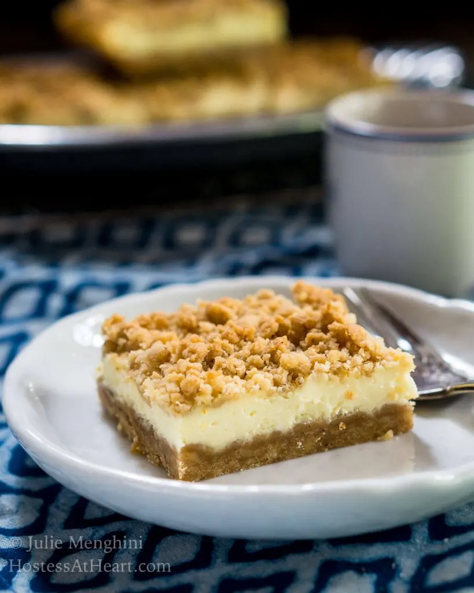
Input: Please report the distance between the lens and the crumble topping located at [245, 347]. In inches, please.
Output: The depth is 12.8 inches.
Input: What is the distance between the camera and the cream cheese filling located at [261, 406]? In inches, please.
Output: Around 12.4 inches.
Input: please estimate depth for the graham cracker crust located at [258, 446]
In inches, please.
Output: The camera is 12.5 inches from the graham cracker crust located at [258, 446].
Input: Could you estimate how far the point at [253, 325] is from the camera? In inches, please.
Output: That's 13.2 inches.
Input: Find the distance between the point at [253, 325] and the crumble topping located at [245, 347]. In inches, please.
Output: About 0.5 inches, straight-line.
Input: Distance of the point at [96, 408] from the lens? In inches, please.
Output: I'd say 13.5 inches.
